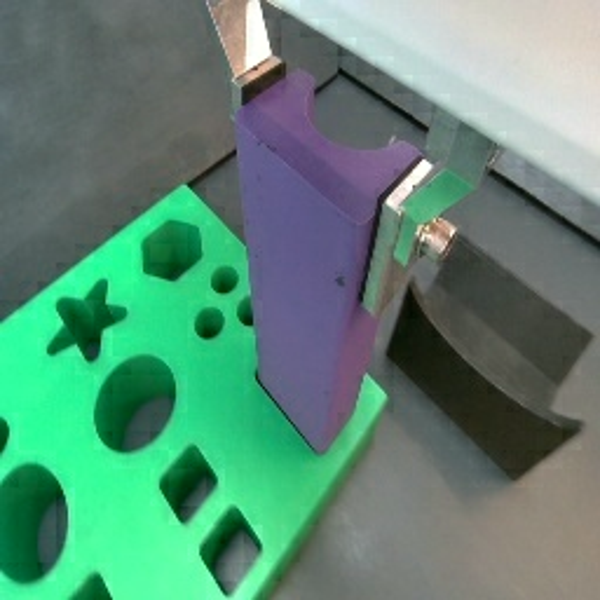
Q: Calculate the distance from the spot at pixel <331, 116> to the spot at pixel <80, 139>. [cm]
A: 28.6 centimeters
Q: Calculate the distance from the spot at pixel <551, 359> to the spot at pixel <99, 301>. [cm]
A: 36.3 centimeters
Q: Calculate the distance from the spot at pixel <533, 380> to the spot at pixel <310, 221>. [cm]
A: 26.6 centimeters
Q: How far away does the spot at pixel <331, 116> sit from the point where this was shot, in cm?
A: 46.7 centimeters
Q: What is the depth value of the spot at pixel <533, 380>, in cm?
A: 29.5 centimeters
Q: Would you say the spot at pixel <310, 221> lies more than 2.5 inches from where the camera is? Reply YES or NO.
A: YES
